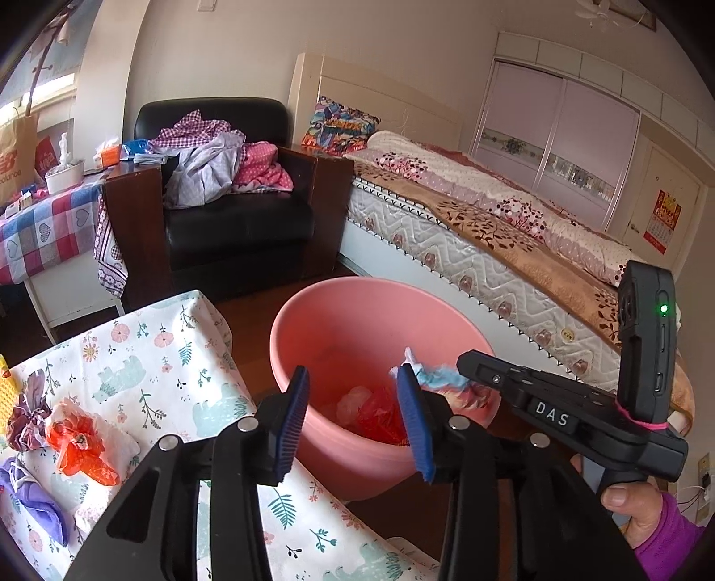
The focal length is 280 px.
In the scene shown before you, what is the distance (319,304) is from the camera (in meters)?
0.306

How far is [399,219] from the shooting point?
96.9cm

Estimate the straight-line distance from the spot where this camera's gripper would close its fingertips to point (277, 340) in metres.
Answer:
0.112

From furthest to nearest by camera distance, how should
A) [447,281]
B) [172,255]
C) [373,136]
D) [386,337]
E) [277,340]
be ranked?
[373,136] > [447,281] > [172,255] > [386,337] > [277,340]

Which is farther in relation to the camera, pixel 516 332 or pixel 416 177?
pixel 416 177

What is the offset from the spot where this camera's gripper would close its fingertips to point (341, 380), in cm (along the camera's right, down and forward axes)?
(-2.1, 8.0, 27.3)

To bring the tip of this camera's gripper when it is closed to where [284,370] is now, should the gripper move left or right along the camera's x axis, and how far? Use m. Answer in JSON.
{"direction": "left", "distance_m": 0.054}

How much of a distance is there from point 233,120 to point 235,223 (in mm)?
650

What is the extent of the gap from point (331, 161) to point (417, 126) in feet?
4.536

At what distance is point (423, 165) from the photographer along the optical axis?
1.110 meters

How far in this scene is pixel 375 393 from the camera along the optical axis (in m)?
0.407

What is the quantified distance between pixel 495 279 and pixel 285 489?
788 mm

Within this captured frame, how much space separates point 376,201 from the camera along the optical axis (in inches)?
40.34

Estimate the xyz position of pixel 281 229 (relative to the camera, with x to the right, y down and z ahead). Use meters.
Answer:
(-0.270, -0.268, 0.951)

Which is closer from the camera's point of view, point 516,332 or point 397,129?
point 516,332

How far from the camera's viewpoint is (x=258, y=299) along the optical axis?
105.4cm

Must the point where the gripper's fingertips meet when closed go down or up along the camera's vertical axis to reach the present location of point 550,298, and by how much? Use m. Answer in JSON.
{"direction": "up", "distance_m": 0.049}

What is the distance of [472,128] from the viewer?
236.4 cm

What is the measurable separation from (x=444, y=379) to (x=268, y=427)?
6.12 inches

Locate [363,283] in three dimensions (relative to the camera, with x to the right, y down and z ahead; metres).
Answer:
(0.009, -0.024, 0.327)

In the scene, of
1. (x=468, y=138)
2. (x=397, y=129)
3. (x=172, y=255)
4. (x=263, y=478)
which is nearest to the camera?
(x=263, y=478)

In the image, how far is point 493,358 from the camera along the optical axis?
18.1 cm

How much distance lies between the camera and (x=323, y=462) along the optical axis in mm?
223

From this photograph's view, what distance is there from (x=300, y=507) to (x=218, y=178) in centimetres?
97.5

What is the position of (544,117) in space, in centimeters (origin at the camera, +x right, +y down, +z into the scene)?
(197.1, -193.9, 184.5)

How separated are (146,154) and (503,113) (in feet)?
10.650
